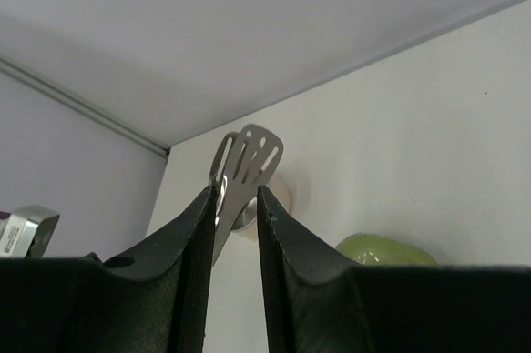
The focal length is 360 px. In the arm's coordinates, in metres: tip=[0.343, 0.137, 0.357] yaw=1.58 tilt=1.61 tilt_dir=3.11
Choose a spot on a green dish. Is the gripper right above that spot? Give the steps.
Green dish: at (369, 249)
Where the gripper would land: (486, 345)
Gap right in the picture ≈ -0.079 m
Gap up in the picture ≈ 0.116 m
Picture right, in the arm's axes = (cos(yaw), sin(yaw)) = (cos(1.58), sin(1.58)) = (-0.009, 1.000)
Picture up, in the arm's axes = (-sin(yaw), cos(yaw)) = (-1.000, -0.009)
Move = gap right * picture right + gap up * picture up = -0.079 * (-0.009, 1.000) + 0.116 * (-1.000, -0.009) = (-0.115, -0.080) m
New position = tip + move = (0.343, 0.137) + (-0.115, -0.080) = (0.228, 0.057) m
Distance to move = sqrt((-0.115)^2 + (-0.080)^2) = 0.140 m
Lined up (within 0.02 m)? 0.140 >= 0.02, so no
